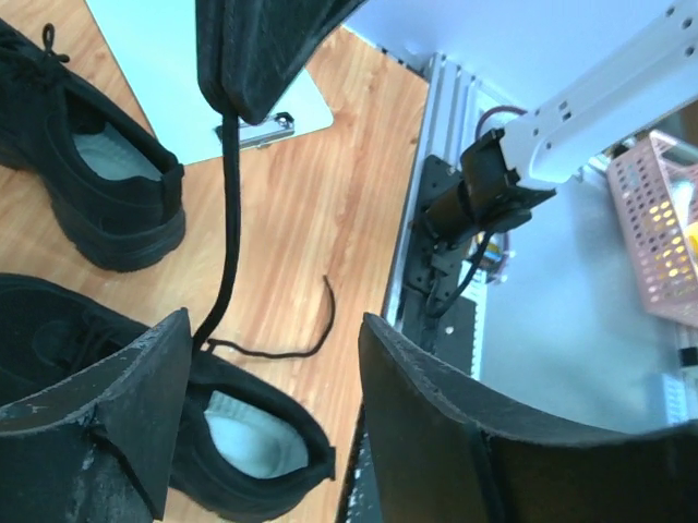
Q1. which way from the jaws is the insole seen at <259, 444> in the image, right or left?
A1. left

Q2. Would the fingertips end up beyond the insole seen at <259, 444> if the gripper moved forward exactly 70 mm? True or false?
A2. true

